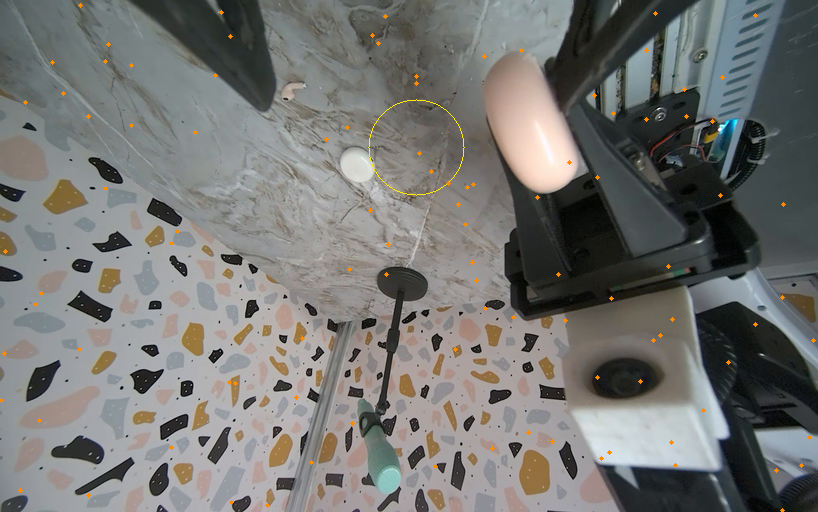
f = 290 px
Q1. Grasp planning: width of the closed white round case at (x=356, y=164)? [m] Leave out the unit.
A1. 0.050

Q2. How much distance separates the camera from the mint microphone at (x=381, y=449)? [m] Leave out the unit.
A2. 0.425

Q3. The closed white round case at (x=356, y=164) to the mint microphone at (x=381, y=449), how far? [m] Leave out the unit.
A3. 0.388

